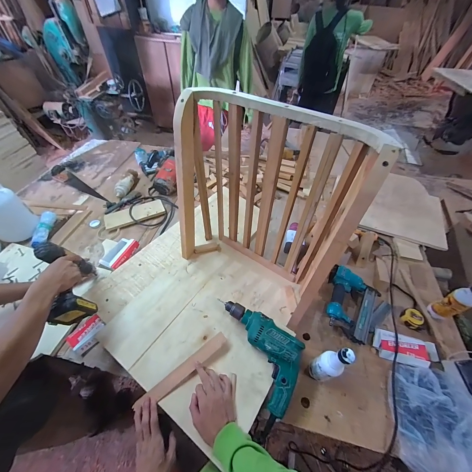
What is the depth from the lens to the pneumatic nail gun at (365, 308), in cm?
71.9
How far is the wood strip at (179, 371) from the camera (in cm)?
55.9
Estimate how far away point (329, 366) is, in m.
0.516
